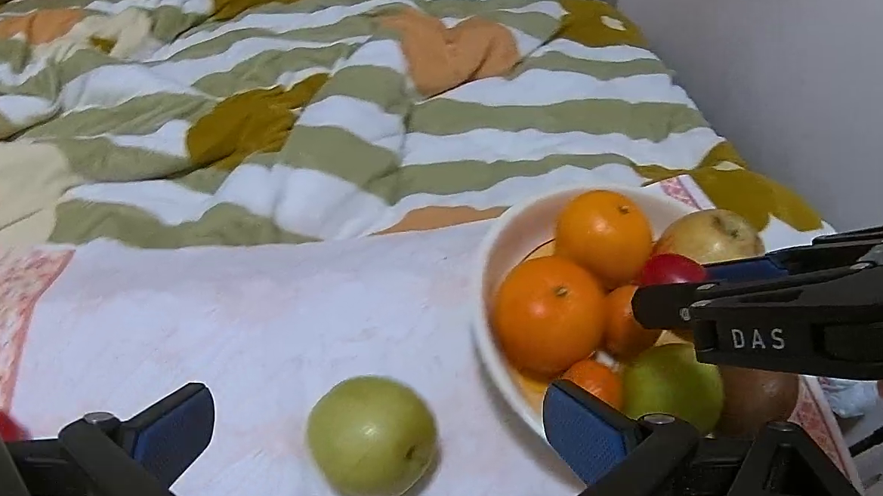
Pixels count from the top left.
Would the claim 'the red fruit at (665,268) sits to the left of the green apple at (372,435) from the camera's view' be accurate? no
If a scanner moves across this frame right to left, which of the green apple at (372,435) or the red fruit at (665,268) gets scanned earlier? the red fruit
